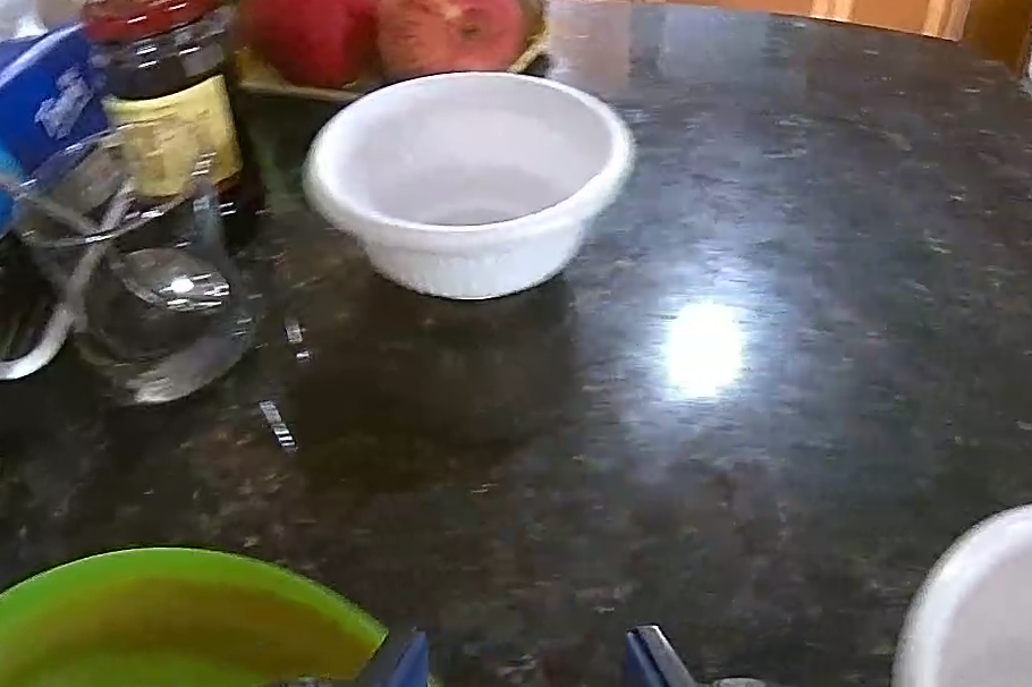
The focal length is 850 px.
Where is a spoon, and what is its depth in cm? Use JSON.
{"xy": [154, 290], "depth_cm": 30.2}
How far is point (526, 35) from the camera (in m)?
0.486
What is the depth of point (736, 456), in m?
0.298
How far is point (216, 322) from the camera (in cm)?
31.9
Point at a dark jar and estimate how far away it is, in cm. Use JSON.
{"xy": [171, 75], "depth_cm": 30.4}
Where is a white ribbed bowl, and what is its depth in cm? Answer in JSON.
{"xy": [472, 188], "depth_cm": 37.3}
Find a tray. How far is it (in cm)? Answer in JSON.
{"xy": [299, 85], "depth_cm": 44.7}
